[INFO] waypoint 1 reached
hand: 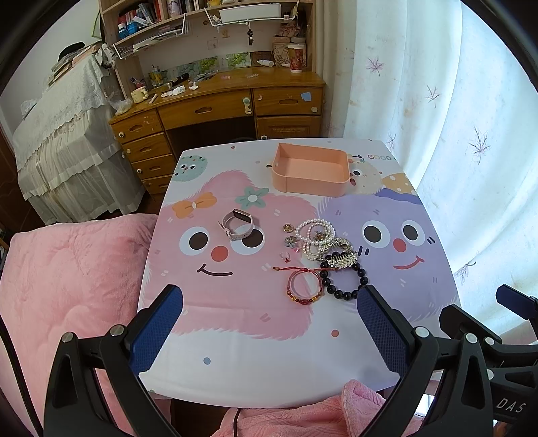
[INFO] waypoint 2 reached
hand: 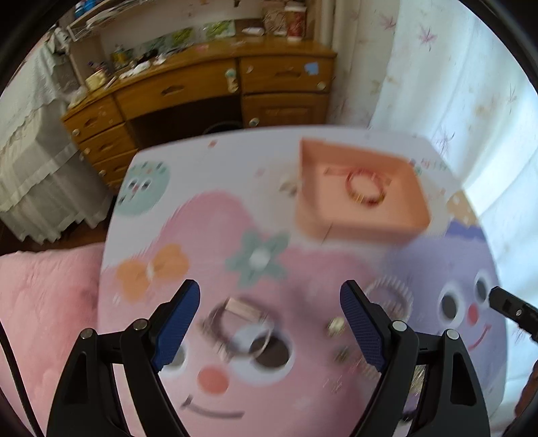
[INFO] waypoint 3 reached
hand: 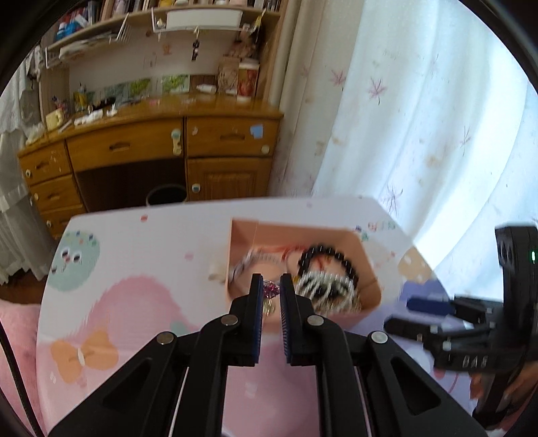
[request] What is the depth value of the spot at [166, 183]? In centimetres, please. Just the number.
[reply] 107
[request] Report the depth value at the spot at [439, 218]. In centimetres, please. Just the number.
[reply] 30
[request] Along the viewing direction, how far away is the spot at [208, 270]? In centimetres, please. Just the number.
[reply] 25
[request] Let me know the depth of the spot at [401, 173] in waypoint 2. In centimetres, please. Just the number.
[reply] 27
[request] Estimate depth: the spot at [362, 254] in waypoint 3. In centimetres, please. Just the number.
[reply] 25
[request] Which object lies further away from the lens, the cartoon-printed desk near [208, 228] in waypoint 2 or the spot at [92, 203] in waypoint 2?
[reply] spot at [92, 203] in waypoint 2
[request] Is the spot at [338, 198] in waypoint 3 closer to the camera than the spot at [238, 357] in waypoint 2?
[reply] No.
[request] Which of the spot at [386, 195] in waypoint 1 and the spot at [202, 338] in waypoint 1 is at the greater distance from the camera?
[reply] spot at [386, 195] in waypoint 1
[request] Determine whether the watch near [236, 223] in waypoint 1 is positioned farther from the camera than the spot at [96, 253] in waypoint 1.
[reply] No.
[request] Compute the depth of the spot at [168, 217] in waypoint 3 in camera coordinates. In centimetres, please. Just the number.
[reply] 30
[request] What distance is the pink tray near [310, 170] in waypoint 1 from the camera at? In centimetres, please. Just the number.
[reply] 51
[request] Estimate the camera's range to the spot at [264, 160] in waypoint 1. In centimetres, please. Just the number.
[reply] 55
